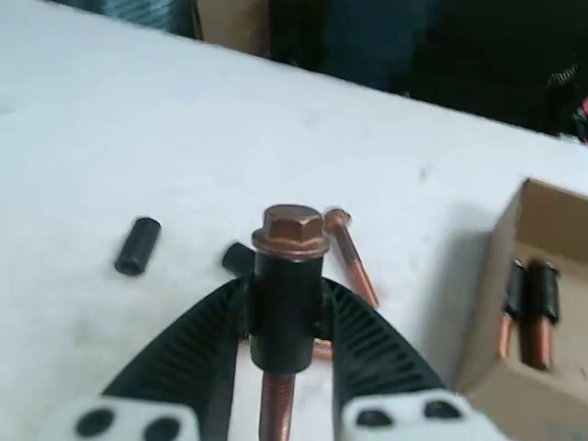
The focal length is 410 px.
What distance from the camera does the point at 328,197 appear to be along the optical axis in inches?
12.30

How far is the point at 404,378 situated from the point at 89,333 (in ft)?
0.603

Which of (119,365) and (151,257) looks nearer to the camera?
(119,365)

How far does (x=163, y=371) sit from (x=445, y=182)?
300 millimetres

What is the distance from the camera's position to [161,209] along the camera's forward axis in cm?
28.6

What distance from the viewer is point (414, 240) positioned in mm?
286

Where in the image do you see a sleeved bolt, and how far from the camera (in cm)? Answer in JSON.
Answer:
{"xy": [287, 275], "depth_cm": 11.3}

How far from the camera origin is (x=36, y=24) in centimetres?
50.4

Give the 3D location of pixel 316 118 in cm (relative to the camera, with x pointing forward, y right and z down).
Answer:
(40.2, 1.3, -10.0)

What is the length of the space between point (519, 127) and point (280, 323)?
2.063ft

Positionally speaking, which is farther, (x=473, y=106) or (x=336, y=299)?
(x=473, y=106)

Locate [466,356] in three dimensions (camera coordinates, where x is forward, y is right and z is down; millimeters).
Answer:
(212, 83, 69)

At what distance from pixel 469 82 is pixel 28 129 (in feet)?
1.716

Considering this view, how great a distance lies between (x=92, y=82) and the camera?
0.411m

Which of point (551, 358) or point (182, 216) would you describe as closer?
point (551, 358)

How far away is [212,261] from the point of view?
25.5 centimetres

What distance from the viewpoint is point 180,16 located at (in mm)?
1081

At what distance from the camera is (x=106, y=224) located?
27.0 cm
